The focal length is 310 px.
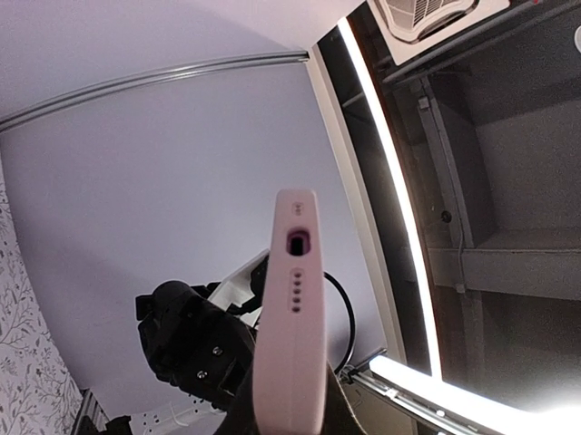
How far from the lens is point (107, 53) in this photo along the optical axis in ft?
1.78

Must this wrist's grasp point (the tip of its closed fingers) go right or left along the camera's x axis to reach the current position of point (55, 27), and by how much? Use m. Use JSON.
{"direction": "left", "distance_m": 0.415}

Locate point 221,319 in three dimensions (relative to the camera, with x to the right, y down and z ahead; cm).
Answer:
(-4.7, 7.5, 20.8)

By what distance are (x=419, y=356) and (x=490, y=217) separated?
162.0cm

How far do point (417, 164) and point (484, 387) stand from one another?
7.639ft

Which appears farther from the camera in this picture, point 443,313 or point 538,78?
point 443,313

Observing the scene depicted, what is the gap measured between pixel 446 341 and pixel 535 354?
0.89m

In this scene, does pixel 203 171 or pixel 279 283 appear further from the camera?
pixel 203 171

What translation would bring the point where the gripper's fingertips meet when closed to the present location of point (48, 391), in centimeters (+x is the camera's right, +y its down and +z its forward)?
(-47.7, 30.3, 32.4)

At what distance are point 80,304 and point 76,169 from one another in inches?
13.18

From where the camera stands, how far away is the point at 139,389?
2.193ft

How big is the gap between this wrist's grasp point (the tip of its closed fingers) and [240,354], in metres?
0.11

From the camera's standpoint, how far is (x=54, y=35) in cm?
39.3

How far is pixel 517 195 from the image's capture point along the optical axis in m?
2.08

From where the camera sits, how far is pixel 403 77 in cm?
215.4

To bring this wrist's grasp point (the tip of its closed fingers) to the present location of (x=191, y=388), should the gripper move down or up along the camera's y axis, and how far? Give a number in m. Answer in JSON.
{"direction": "down", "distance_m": 0.071}

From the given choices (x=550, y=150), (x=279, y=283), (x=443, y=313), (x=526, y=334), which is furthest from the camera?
(x=443, y=313)

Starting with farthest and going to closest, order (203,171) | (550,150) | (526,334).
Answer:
1. (526,334)
2. (550,150)
3. (203,171)

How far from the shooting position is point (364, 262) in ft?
3.21

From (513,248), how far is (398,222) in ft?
3.69

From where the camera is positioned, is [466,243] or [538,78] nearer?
[538,78]

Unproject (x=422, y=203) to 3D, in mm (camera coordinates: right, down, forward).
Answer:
(1271, -94, 2743)

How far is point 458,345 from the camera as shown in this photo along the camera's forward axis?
251.0cm

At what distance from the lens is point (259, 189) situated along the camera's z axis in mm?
848

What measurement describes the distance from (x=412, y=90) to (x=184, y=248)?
234.2cm

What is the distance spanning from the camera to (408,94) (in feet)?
8.54

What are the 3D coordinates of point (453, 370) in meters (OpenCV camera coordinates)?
(1.627, 1.544, 2.483)
